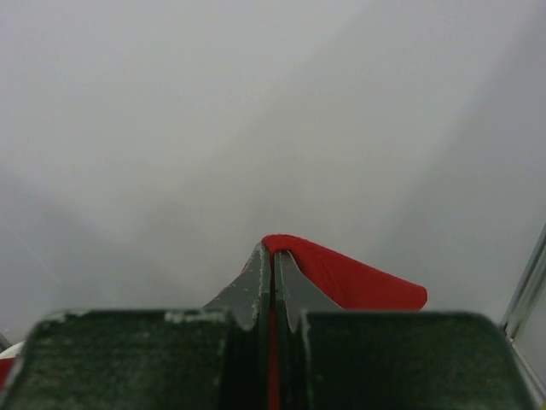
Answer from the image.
When you look at this picture and think about how far things are from the camera, which would you say is nearer, the surface at 89,118 or the surface at 43,239? Tell me briefly.

Closer: the surface at 89,118

When you look at this picture and think about how far things are from the camera, which would you say is nearer, the surface at 295,85 or the surface at 521,176? Tell me briefly.

Closer: the surface at 295,85

When you look at this picture and think about how far things are from the camera, which would you say is nearer, the surface at 166,172 or the surface at 241,38? Tell me briefly.

Closer: the surface at 241,38

